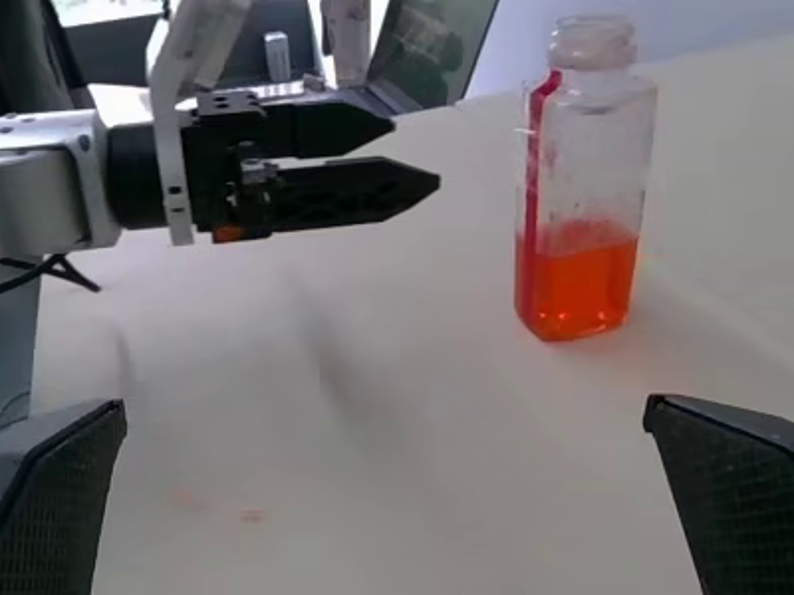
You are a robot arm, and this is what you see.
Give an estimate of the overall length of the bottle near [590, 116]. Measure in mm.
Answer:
157 mm.
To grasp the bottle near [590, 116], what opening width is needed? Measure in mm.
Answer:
60 mm.
